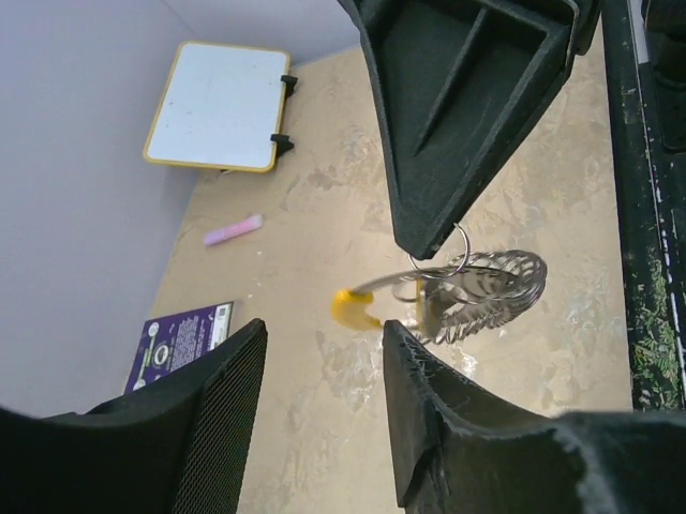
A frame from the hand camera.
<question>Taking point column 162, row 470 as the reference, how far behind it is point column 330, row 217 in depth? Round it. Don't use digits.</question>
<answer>Fifty-five centimetres</answer>
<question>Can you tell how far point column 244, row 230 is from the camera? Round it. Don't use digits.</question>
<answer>Sixty-eight centimetres</answer>
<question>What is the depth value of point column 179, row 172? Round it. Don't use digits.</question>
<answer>Eighty-one centimetres</answer>
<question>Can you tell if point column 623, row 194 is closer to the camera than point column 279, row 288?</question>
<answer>Yep</answer>
